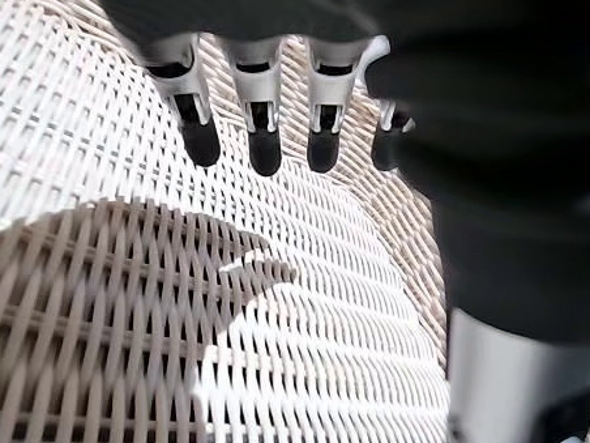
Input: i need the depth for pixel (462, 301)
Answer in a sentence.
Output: Pixel (462, 301) lies at roughly 0.063 m from the camera.
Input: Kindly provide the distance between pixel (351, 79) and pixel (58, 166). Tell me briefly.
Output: Straight-line distance, pixel (351, 79) to pixel (58, 166): 0.104 m.
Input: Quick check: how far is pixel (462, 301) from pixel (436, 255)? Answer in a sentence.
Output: The straight-line distance between pixel (462, 301) and pixel (436, 255) is 0.218 m.
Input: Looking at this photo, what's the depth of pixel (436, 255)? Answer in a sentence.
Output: The distance from the camera to pixel (436, 255) is 0.271 m.
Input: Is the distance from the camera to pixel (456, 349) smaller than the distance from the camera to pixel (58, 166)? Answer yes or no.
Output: yes
